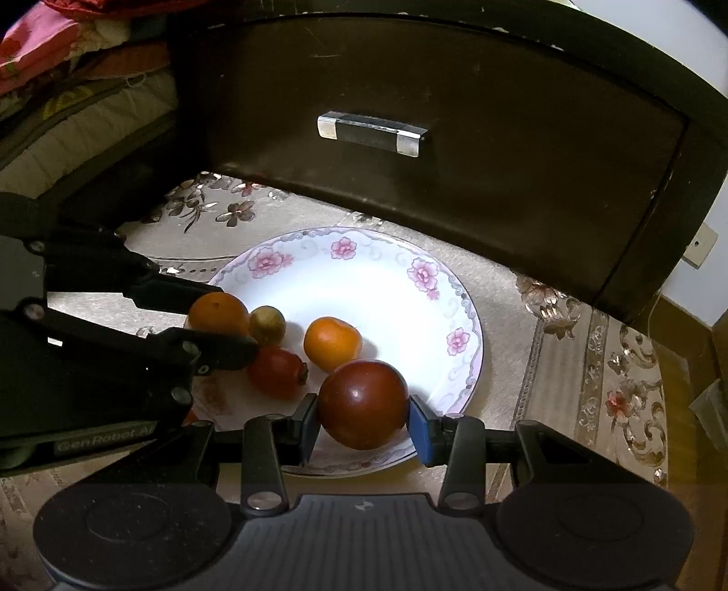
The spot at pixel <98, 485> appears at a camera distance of 4.5 cm.
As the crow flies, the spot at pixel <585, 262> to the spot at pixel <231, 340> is 26.0 cm.
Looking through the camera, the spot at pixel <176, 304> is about 14.7 cm away.
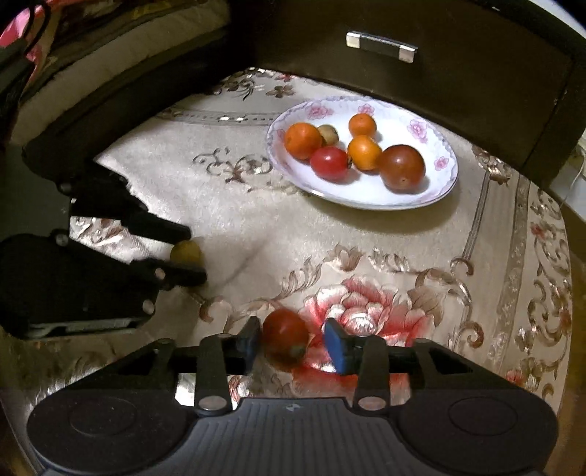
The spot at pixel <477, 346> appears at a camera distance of 15.3 cm.
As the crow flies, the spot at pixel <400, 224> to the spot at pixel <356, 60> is 25.0 cm.
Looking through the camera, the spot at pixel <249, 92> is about 34.8 cm away.
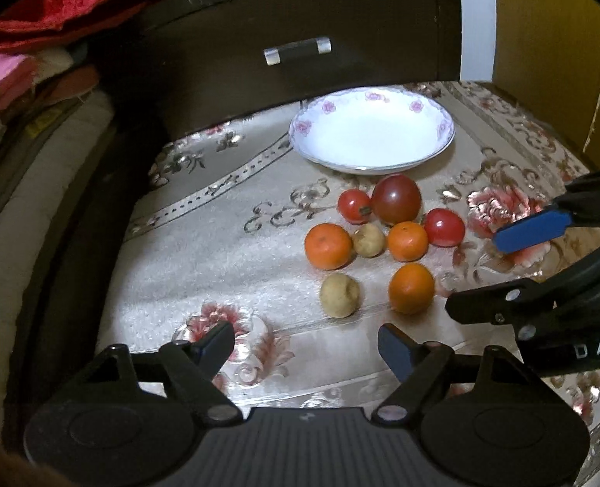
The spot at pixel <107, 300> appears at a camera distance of 23.8 cm.
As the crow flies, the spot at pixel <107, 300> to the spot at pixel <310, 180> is 24.1 cm.
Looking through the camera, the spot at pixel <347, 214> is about 23.1 cm away.
